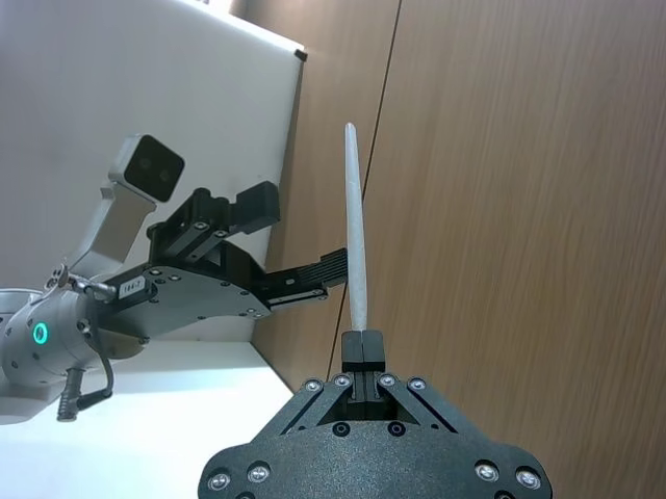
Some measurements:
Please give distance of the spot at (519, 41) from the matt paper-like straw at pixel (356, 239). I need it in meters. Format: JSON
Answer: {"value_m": 0.344}
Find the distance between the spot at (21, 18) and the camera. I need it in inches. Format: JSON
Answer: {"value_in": 24.5}
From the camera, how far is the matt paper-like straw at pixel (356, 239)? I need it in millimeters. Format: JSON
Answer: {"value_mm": 173}
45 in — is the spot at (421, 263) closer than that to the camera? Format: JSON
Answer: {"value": true}
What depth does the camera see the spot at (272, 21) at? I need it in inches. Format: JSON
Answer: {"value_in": 40.5}
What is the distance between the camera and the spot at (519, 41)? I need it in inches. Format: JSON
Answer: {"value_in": 15.5}
